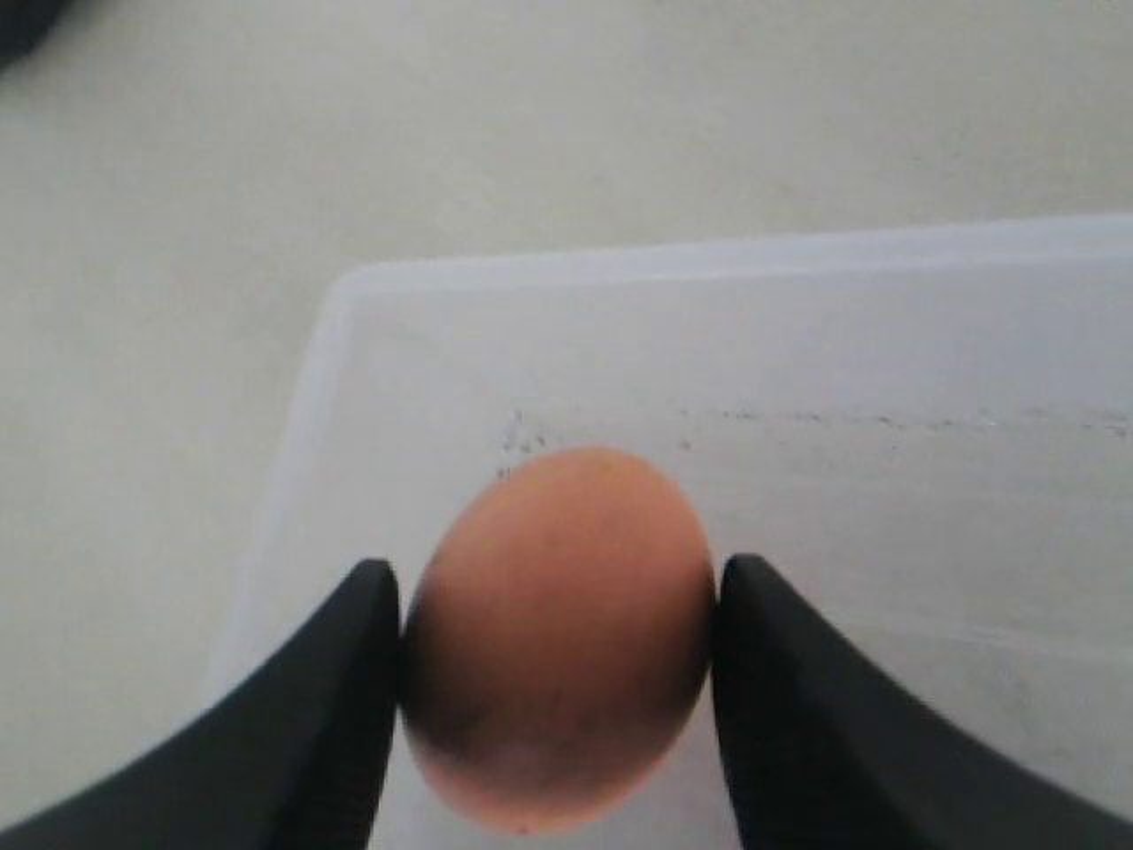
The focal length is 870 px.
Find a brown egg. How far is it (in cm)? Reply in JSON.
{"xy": [556, 633], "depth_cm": 10.1}
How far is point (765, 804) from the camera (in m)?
0.097
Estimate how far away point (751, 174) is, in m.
0.204
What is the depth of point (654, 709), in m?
0.105
